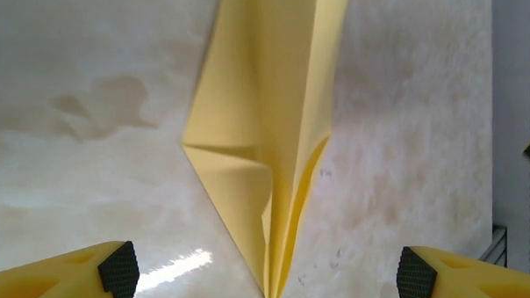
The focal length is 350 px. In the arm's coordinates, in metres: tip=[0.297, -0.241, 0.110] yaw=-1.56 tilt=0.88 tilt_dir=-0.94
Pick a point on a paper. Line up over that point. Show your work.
Paper: pixel (256, 135)
Going straight down, the gripper lands at: (126, 207)
Error right in the image: about 0.078 m
Error up in the image: about 0.034 m
Image right, in the arm's axes = (cos(yaw), sin(yaw)) = (cos(-1.56), sin(-1.56)) = (0.011, -1.000)
Image up, in the arm's axes = (-sin(yaw), cos(yaw)) = (1.000, 0.011)
Move = error right * image right + error up * image up = 0.078 * (0.011, -1.000) + 0.034 * (1.000, 0.011) = (0.035, -0.078) m
New position = tip + move = (0.297, -0.241) + (0.035, -0.078) = (0.332, -0.319) m
Distance to move = sqrt(0.035^2 + (-0.078)^2) = 0.085 m
Lined up to begin with (within 0.02 m)? 0.085 >= 0.02, so no
